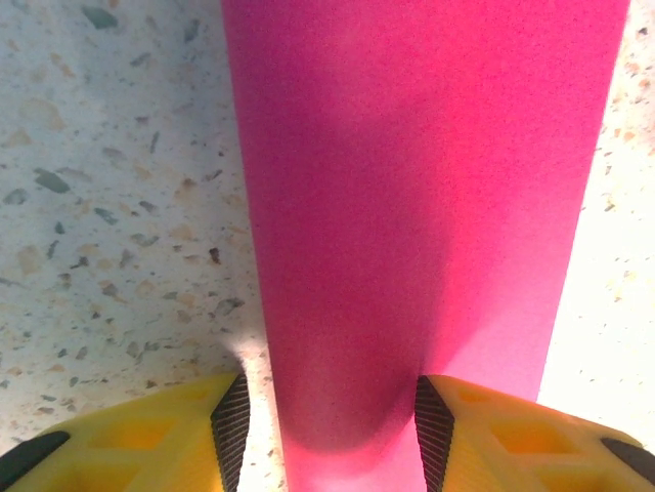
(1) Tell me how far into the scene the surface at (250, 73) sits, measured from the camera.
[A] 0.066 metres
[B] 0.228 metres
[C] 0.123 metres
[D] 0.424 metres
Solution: [A]
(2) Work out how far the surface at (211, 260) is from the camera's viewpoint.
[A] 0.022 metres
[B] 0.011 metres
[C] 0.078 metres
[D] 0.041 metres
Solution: [C]
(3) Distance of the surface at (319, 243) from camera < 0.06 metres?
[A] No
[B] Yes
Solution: [A]
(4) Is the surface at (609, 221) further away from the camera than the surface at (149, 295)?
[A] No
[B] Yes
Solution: [B]
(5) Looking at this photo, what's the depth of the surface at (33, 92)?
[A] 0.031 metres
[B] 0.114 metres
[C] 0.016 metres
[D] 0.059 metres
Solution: [D]
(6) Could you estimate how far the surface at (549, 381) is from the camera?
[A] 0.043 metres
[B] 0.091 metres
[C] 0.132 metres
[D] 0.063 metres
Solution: [C]
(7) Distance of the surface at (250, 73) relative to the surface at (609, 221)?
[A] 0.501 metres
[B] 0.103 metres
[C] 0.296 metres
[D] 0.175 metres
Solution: [B]
